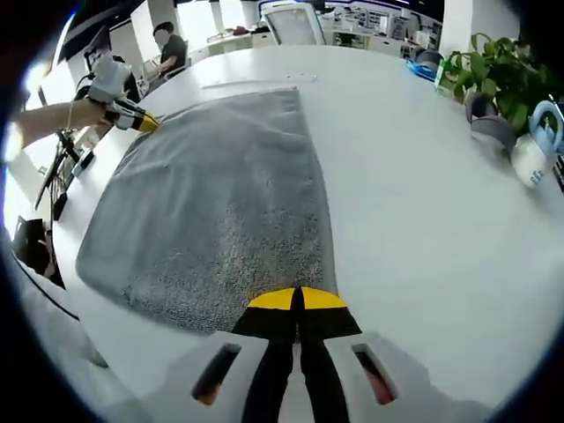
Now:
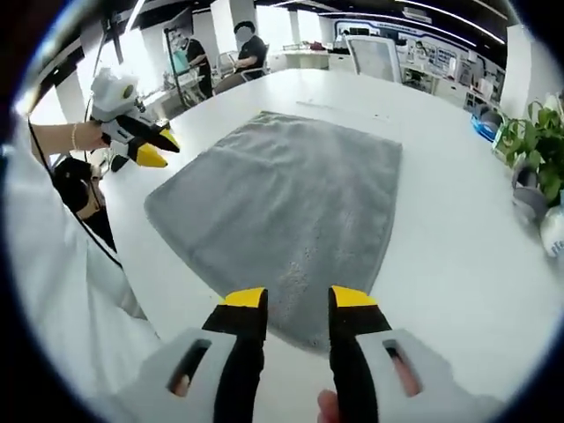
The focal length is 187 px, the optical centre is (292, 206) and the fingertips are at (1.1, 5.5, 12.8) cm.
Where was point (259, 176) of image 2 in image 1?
[159, 180]
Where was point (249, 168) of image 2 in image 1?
[148, 178]
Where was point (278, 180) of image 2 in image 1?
[178, 173]
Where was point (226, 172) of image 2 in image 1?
[128, 194]
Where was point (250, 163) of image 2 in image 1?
[148, 172]
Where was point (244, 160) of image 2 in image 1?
[141, 173]
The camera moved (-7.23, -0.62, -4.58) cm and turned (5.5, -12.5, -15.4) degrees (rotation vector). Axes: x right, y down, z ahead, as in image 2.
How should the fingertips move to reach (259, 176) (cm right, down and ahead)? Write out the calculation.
In image 1: (159, 180)
Lens distortion: too large to triangulate
Depth by eye: about 26.6 cm
Right of the camera = (x - centre x) * depth / focal length = (259 - 292) * 26.6 / 187 = -4.7 cm
Down from the camera = (y - centre y) * depth / focal length = (176 - 206) * 26.6 / 187 = -4.3 cm
From the fingertips = (right, down, depth) - fingertips = (-4.7, -4.3, 26.6) - (1.1, 5.5, 12.8) = (-5.8, -9.8, 13.8) cm
Would closing now pinch that exact spot? no
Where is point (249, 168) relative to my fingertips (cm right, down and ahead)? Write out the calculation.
In image 1: (148, 178)
Lens distortion: too large to triangulate
Depth by eye: about 28.0 cm
Right of the camera = (x - centre x) * depth / focal length = (249 - 292) * 28.0 / 187 = -6.4 cm
Down from the camera = (y - centre y) * depth / focal length = (168 - 206) * 28.0 / 187 = -5.7 cm
From the fingertips = (right, down, depth) - fingertips = (-6.4, -5.7, 28.0) - (1.1, 5.5, 12.8) = (-7.5, -11.2, 15.2) cm
Would closing now pinch that exact spot? no
